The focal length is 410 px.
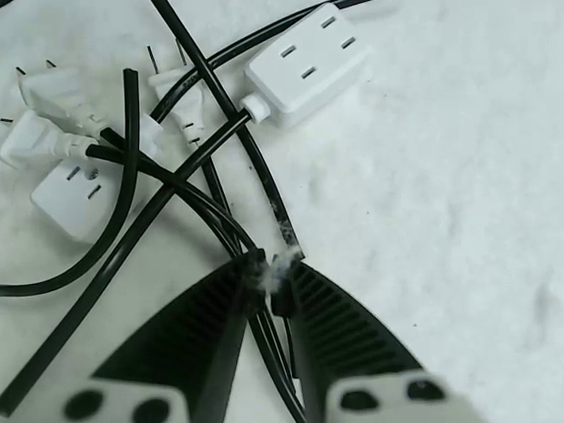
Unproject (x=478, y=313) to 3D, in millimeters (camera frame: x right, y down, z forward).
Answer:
(79, 41, 169)

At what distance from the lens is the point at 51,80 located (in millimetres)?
169

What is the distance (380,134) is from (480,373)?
0.10 meters

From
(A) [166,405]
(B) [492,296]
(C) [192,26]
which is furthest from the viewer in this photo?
(C) [192,26]

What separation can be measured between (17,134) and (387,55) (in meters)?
0.16

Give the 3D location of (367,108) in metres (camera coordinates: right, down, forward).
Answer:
(0.038, -0.046, 0.185)

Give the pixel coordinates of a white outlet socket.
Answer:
[307, 61]

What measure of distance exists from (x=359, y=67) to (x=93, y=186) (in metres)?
0.12

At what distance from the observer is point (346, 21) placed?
0.548 feet

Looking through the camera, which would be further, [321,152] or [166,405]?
[321,152]

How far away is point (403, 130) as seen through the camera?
0.18 meters

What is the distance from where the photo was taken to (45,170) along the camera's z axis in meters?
0.19

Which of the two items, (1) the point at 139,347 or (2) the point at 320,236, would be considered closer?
(1) the point at 139,347

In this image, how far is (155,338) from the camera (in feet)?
0.31

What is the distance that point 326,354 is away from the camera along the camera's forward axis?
0.09 metres

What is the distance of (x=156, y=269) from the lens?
0.18 metres

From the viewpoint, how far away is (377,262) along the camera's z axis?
0.17 meters

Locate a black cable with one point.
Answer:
(274,196)

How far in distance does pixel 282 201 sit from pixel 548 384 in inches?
5.01
